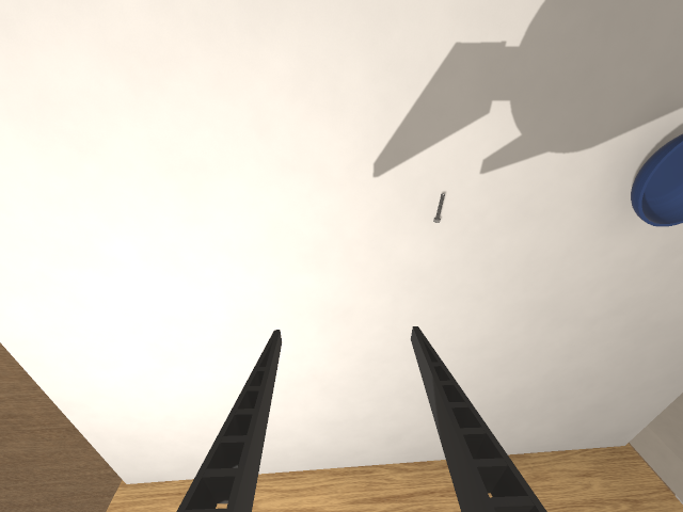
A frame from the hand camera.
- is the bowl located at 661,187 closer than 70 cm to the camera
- Yes
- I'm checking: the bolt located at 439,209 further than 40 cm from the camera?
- No
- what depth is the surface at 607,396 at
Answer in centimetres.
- It's roughly 47.5 cm from the lens.
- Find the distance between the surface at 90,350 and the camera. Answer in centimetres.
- Close to 33.3 cm.
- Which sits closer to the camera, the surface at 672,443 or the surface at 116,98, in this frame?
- The surface at 116,98 is closest.
